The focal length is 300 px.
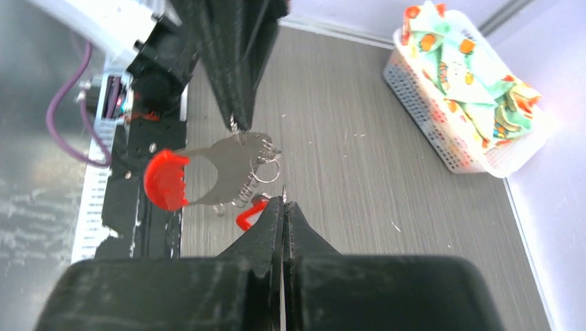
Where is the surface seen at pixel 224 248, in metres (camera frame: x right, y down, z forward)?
(-0.100, 0.122, 0.440)

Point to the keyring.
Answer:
[221,162]

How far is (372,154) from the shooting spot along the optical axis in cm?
59.5

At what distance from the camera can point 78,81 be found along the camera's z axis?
44.8 centimetres

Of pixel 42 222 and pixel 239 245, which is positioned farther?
pixel 42 222

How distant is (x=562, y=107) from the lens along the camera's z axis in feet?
2.068

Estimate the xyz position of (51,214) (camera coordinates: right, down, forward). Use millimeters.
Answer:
(-309, 63, 378)

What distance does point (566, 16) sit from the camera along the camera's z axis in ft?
2.088

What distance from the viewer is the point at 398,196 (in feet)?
1.907

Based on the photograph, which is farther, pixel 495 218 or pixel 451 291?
pixel 495 218

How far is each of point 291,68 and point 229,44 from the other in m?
0.465

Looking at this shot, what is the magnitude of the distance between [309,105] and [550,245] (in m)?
0.591

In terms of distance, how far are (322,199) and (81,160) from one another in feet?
1.210

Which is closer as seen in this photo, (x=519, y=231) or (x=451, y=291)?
(x=451, y=291)

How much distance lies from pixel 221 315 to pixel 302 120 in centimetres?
54.5

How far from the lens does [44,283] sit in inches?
13.84

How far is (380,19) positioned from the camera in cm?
74.2

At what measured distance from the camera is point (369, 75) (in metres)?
0.672
